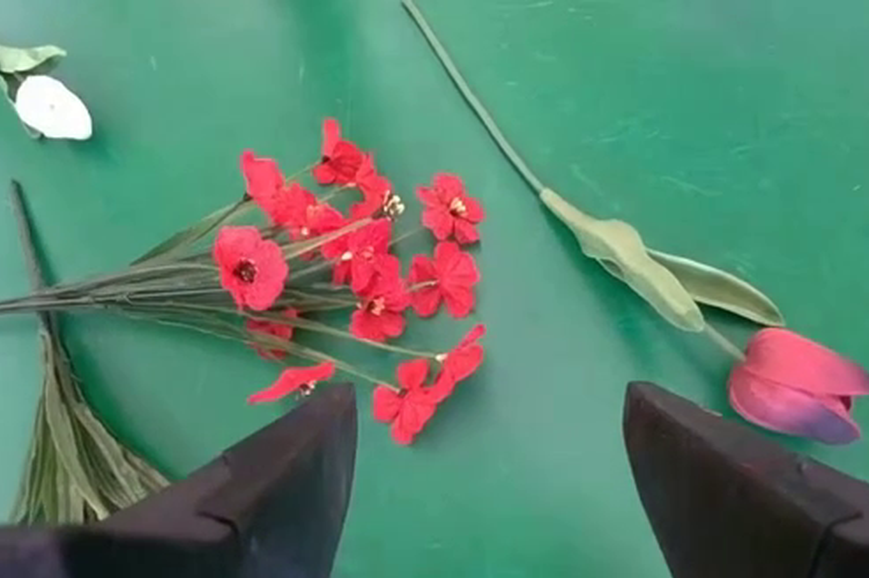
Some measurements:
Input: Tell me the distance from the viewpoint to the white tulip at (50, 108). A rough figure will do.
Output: Approximately 32 cm
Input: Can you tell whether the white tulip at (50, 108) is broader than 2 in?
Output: Nope
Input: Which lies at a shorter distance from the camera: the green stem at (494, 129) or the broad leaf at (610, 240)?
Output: The broad leaf
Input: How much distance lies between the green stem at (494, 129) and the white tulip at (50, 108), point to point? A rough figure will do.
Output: Approximately 25 cm
